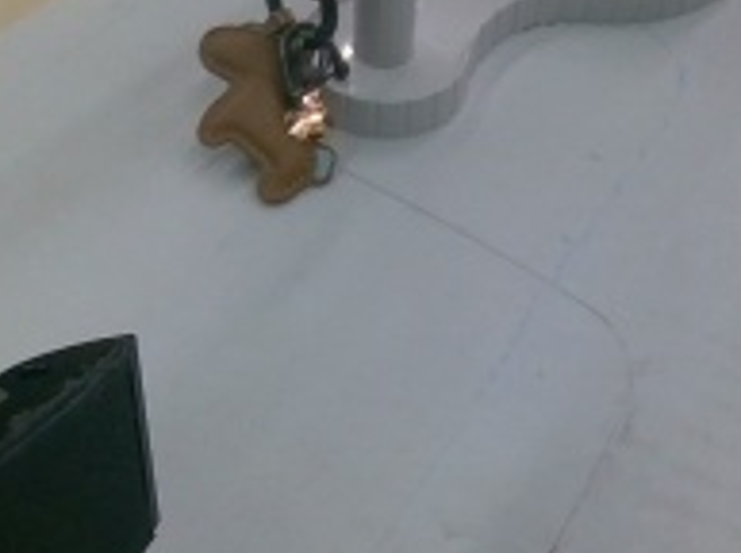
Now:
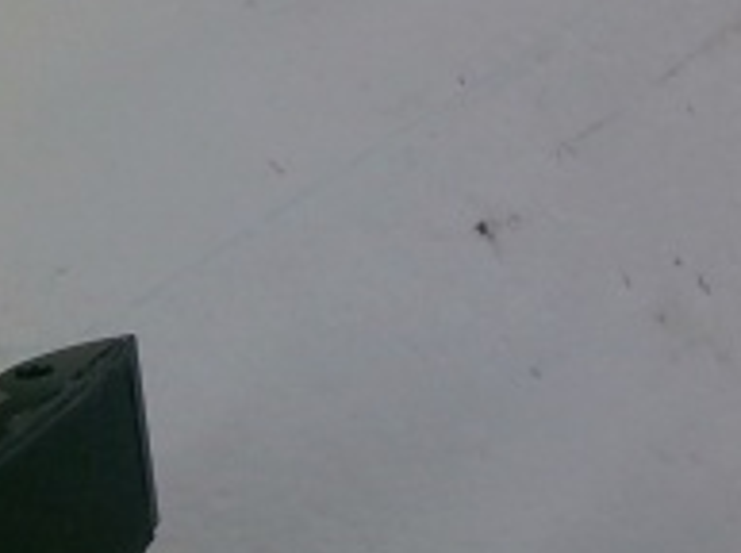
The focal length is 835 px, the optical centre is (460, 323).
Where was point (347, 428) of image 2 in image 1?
out of view
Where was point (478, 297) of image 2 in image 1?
out of view
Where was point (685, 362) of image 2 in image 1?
out of view
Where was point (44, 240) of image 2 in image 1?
out of view
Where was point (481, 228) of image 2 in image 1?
out of view
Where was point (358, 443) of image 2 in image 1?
out of view
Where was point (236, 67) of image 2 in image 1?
out of view
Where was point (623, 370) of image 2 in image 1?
out of view
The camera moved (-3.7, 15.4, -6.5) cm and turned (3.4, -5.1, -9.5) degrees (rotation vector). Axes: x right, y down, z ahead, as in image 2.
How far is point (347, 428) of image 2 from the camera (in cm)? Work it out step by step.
Same point in image 1: out of view, so can't triangulate
Depth ≈ 17.9 cm
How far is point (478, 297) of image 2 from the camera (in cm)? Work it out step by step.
Same point in image 1: out of view, so can't triangulate
Depth ≈ 20.4 cm
